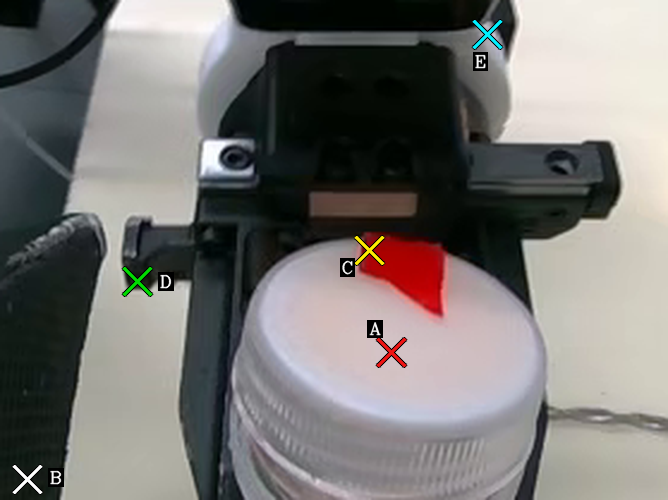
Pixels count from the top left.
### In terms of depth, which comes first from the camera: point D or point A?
point A

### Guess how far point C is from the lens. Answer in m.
0.115

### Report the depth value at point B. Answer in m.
0.081

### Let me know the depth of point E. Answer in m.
0.176

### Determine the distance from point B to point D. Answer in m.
0.101

